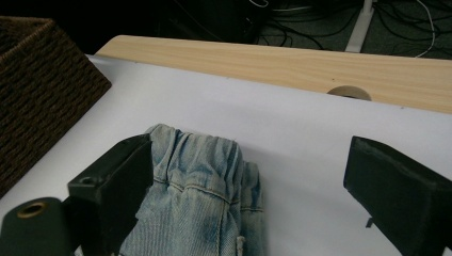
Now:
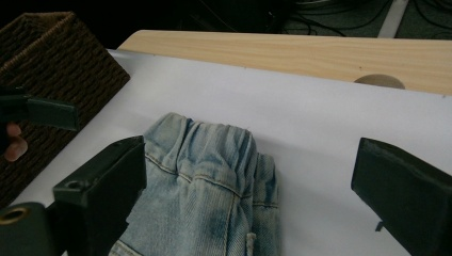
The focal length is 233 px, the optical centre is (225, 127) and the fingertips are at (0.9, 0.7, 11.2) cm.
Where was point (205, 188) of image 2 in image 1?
[197, 196]
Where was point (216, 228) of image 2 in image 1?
[209, 234]
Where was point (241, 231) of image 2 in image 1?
[232, 235]
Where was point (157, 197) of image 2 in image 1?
[149, 206]
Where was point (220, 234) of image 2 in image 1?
[212, 238]
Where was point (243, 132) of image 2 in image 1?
[231, 143]
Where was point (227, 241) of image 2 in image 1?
[219, 245]
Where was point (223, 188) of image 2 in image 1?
[214, 196]
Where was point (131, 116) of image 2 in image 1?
[115, 126]
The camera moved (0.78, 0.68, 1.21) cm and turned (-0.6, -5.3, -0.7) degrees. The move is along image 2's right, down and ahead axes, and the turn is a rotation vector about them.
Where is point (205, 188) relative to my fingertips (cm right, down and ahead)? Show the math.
In image 1: (197, 196)
Lens distortion: small
Corrected for the turn = (197, 196) rotated by (0.6, 5.3, 0.7) degrees = (218, 193)
Disparity in x = 218 - 205 = 13 px
Pixels from centre = 218 - 225 = -7 px
Depth = (focal length * move right - pixels from centre * move ahead) / disparity = (233 * 0.78 - (-7) * 1.21) / 13 = (181.74 - (-8.47)) / 13 = 190.21 / 13 = 14.6 cm
Right of the camera = (x - centre x) * depth / focal length = (205 - 225) * 14.6 / 233 = -1.3 cm
Down from the camera = (y - centre y) * depth / focal length = (188 - 127) * 14.6 / 233 = 3.8 cm
From the fingertips = (right, down, depth) - fingertips = (-1.3, 3.8, 14.6) - (0.9, 0.7, 11.2) = (-2.2, 3.1, 3.4) cm
Between the fingers? no
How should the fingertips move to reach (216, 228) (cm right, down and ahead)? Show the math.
In image 1: (209, 234)
Lens distortion: small
Corrected for the turn = (209, 234) rotated by (0.6, 5.3, 0.7) degrees = (229, 231)
Disparity in x = 229 - 216 = 13 px
Pixels from centre = 229 - 225 = 4 px
Depth = (focal length * move right - pixels from centre * move ahead) / disparity = (233 * 0.78 - 4 * 1.21) / 13 = (181.74 - 4.84) / 13 = 176.9 / 13 = 13.6 cm
Right of the camera = (x - centre x) * depth / focal length = (216 - 225) * 13.6 / 233 = -0.5 cm
Down from the camera = (y - centre y) * depth / focal length = (228 - 127) * 13.6 / 233 = 5.9 cm
From the fingertips = (right, down, depth) - fingertips = (-0.5, 5.9, 13.6) - (0.9, 0.7, 11.2) = (-1.4, 5.2, 2.4) cm
Between the fingers? no
